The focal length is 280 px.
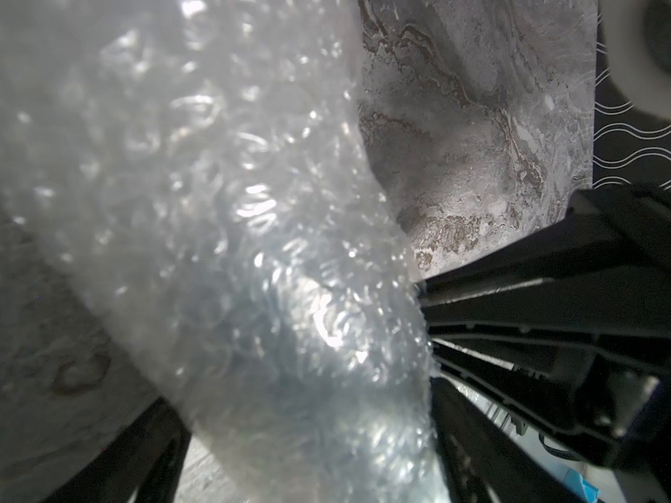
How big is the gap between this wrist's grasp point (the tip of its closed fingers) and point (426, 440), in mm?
39

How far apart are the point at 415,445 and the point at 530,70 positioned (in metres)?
0.31

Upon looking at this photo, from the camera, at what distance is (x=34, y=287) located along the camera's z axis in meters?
0.07

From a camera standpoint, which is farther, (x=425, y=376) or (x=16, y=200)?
(x=425, y=376)

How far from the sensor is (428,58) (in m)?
0.17

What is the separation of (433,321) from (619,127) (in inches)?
23.87

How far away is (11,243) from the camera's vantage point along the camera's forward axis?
0.215 feet

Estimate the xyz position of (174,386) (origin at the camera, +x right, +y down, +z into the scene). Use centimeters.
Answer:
(-4.7, 3.6, 7.9)

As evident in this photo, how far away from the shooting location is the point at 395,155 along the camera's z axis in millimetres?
158

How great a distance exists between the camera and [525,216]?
29.4 centimetres

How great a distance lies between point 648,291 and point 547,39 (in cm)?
30.4

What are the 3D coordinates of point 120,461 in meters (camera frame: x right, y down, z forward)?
(-0.047, 0.043, 0.060)

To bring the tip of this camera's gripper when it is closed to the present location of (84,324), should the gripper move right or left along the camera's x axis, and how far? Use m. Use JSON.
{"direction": "left", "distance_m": 0.066}

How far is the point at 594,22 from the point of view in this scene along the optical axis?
0.38 meters

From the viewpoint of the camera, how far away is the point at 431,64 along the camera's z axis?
17.0cm

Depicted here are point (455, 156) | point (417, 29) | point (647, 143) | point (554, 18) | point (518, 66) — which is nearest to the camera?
point (417, 29)

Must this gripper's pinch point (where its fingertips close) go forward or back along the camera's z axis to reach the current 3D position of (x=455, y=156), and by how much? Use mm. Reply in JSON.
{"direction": "forward", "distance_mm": 101}

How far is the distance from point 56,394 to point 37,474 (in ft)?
0.07

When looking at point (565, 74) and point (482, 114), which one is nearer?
point (482, 114)

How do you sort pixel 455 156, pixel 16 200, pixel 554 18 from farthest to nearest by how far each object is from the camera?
pixel 554 18
pixel 455 156
pixel 16 200

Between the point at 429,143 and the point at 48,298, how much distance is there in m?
0.19

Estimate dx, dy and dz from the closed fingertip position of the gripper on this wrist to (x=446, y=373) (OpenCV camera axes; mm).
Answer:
(57, 4, 37)

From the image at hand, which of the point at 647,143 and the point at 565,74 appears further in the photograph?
the point at 647,143

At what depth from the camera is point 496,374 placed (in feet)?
0.42

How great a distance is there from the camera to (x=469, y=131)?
0.21 metres

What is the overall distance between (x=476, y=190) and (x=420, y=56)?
104mm

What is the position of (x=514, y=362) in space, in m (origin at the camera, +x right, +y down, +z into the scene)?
(0.072, 0.042, 0.121)
